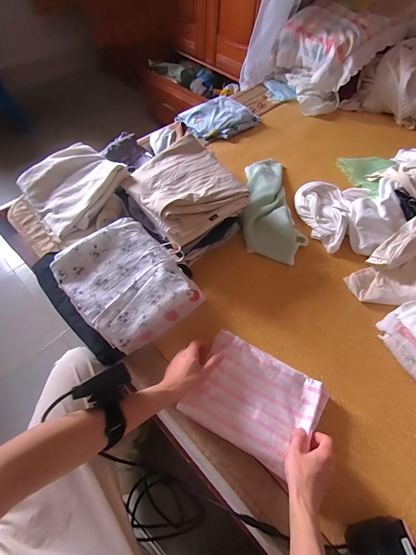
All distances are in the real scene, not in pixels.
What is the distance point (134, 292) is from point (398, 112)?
1.158 metres

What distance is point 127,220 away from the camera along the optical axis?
1.961 feet

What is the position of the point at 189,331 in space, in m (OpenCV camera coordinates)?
(-0.040, 0.113, 0.594)

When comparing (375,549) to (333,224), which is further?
(333,224)

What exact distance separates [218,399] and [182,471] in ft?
1.697

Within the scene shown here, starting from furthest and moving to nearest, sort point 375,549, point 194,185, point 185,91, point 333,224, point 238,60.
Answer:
point 185,91 > point 238,60 > point 333,224 > point 194,185 > point 375,549

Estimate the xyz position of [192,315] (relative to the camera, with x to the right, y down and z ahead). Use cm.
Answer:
(-3.5, 8.2, 61.4)

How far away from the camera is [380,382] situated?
0.555 m

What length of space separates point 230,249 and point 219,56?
1281 mm

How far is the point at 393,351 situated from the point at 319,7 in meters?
1.259

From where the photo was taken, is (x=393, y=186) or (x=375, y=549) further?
(x=393, y=186)

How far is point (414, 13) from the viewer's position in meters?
1.080

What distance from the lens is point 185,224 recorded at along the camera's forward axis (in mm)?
625

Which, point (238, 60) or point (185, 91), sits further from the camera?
point (185, 91)

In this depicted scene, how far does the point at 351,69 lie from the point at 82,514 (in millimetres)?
1402

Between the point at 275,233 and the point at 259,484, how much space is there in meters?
0.516

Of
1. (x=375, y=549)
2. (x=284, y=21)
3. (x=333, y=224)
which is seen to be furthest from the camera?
(x=284, y=21)

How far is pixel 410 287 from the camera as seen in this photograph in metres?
0.662

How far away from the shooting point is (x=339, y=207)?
758 mm

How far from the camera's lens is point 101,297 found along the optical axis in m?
0.527

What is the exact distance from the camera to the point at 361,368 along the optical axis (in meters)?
0.568

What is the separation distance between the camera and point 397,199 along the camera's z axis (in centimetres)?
73.3

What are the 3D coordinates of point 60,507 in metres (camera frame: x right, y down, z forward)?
(-0.203, 0.317, 0.389)
